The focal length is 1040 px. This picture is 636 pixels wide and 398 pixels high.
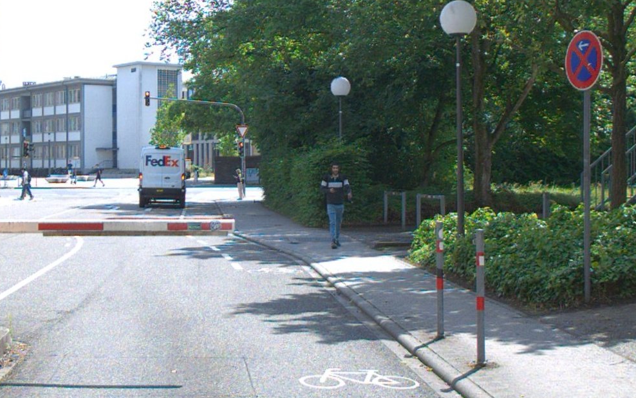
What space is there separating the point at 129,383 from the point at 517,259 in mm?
6171

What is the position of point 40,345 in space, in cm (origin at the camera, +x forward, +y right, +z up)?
(905, -245, -124)

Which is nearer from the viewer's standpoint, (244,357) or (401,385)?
(401,385)

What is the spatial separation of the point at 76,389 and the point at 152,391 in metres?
0.54

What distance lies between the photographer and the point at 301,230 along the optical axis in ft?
86.6

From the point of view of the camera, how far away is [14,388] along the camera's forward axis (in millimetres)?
7180

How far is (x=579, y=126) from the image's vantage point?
2997 centimetres

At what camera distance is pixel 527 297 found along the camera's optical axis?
1204 centimetres

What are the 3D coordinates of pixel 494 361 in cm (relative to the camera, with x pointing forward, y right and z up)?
(840, 137, -122)

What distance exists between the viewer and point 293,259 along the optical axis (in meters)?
18.8

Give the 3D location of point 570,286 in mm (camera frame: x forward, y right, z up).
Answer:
(11375, 2661, -881)

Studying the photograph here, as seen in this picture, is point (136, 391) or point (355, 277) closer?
point (136, 391)

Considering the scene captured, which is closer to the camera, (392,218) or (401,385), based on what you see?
(401,385)

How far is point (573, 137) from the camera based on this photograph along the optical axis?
30336 mm

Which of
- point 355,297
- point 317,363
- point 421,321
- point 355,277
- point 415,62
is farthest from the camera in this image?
point 415,62

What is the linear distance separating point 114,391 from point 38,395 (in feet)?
1.77

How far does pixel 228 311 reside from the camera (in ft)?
38.3

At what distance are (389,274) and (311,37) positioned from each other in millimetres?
24779

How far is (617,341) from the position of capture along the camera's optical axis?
9262 millimetres

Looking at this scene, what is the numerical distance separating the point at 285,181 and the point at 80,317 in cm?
2618

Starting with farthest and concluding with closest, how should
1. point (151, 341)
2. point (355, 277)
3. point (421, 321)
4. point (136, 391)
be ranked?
point (355, 277)
point (421, 321)
point (151, 341)
point (136, 391)

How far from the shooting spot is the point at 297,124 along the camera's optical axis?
112ft

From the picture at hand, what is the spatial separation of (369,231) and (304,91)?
1322 centimetres
